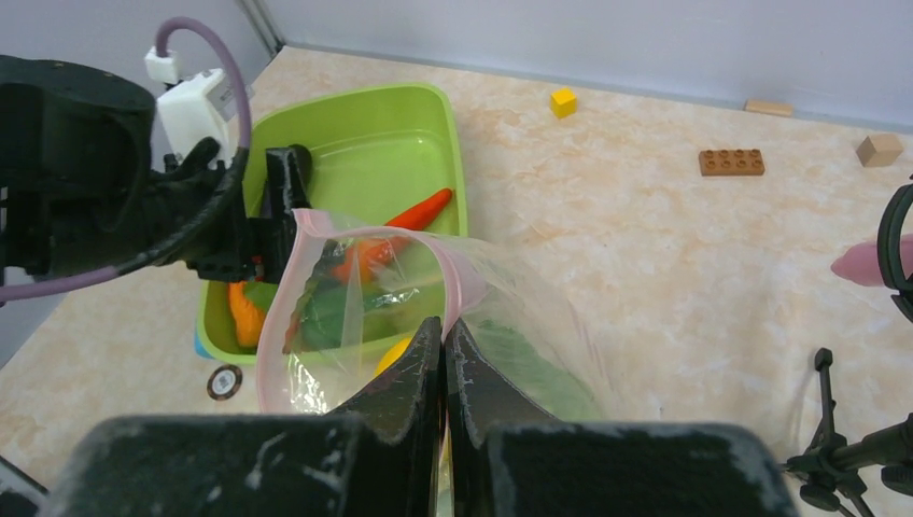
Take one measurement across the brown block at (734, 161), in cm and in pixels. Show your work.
True size: about 6.7 cm
Opposite edges: (700, 163), (762, 161)
Apparent size = sqrt((762 - 700)^2 + (163 - 161)^2) = 62 px
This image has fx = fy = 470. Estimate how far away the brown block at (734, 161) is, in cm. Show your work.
Depth = focal length * true size / apparent size = 470 * 6.7 / 62 = 50.8 cm
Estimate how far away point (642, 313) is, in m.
0.467
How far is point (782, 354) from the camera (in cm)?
42.3
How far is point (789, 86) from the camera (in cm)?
55.7
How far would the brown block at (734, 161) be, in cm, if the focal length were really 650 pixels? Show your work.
Depth = focal length * true size / apparent size = 650 * 6.7 / 62 = 70.2 cm
